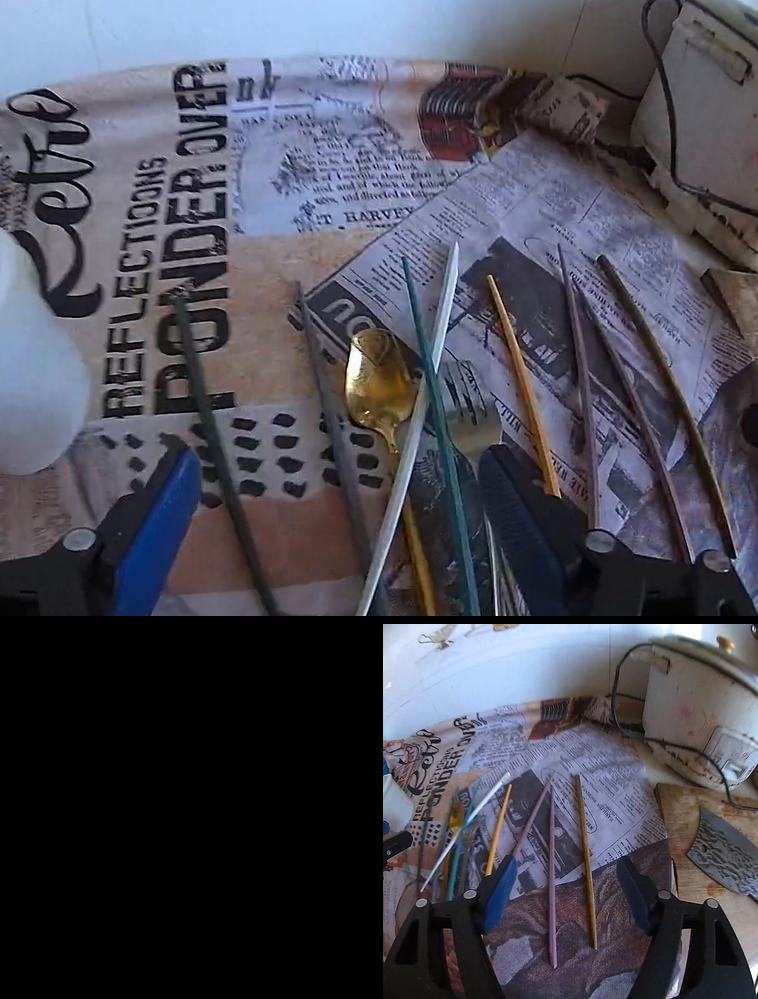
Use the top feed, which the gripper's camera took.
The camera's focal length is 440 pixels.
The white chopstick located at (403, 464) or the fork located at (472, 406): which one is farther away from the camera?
fork
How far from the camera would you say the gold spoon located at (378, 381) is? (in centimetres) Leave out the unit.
20.4
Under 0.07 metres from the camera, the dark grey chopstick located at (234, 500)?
no
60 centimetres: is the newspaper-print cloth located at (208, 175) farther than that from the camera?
no
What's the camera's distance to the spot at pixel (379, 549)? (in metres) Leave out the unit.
0.161
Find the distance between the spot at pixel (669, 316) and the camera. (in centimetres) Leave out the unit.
27.8
